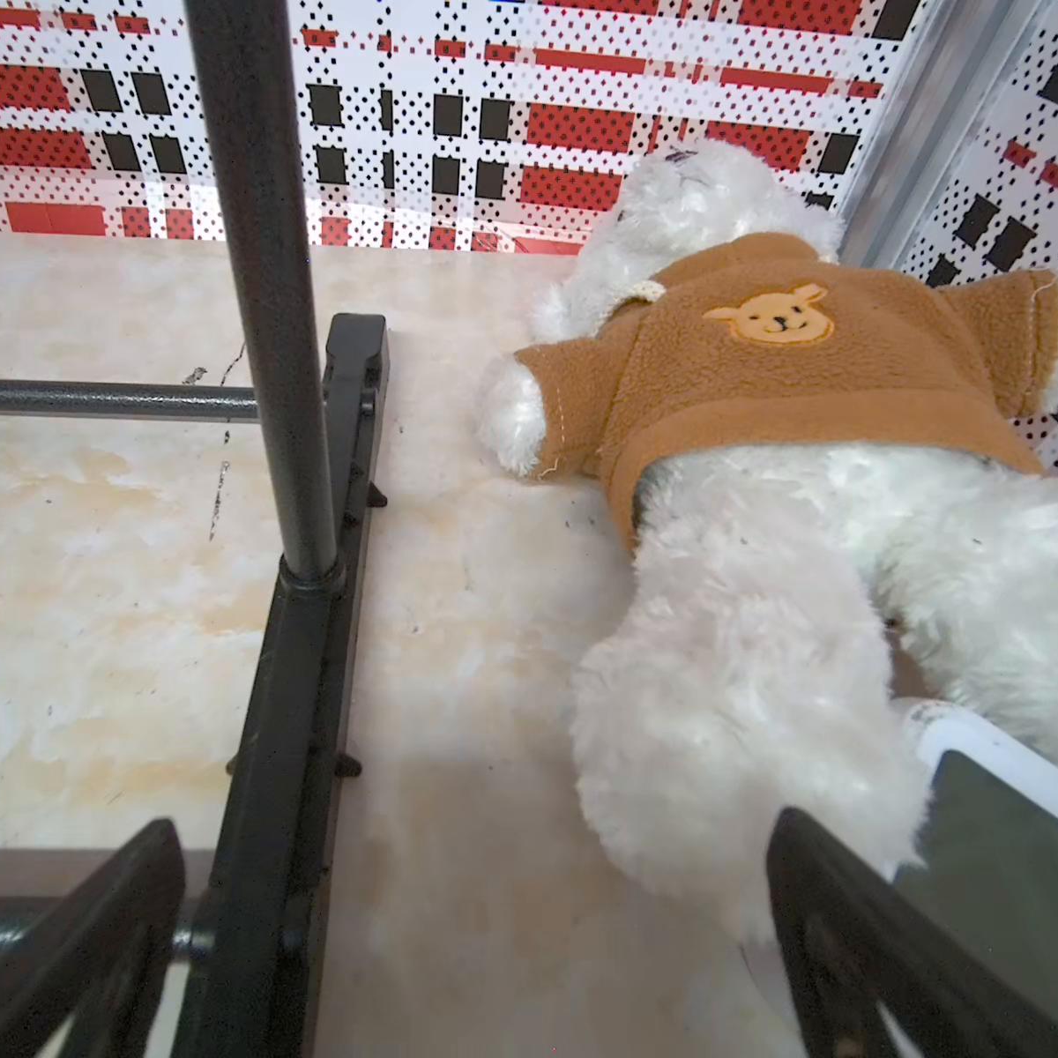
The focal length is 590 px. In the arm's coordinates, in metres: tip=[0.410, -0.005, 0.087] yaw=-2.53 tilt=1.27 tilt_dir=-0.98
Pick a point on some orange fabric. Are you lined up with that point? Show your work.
Orange fabric: pixel (778, 346)
Going straight down, the gripper lands at: (445, 971)
Gap right in the picture ≈ 0.098 m
Gap up in the picture ≈ 0.140 m
Picture right, in the arm's axes = (cos(yaw), sin(yaw)) = (cos(-2.53), sin(-2.53)) = (-0.819, -0.574)
Picture up, in the arm's axes = (-sin(yaw), cos(yaw)) = (0.574, -0.819)
Move = gap right * picture right + gap up * picture up = 0.098 * (-0.819, -0.574) + 0.140 * (0.574, -0.819) = (0.000, -0.171) m
Target = tip + move = (0.410, -0.005) + (0.000, -0.171) = (0.410, -0.176) m
Distance to move = sqrt(0.000^2 + (-0.171)^2) = 0.171 m
Lined up (within 0.02 m)? 0.171 >= 0.02, so no
